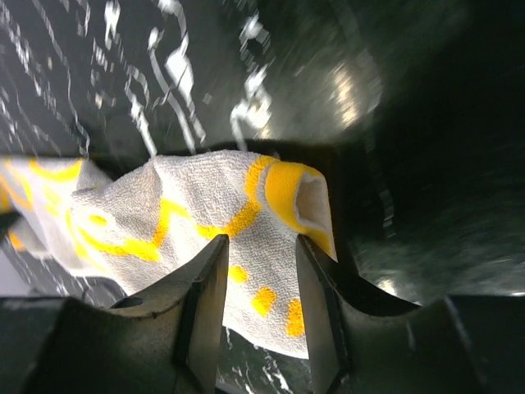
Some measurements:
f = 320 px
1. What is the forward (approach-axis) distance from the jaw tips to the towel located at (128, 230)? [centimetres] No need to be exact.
About 4 centimetres along the axis.
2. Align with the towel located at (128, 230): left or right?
Confirmed: left.
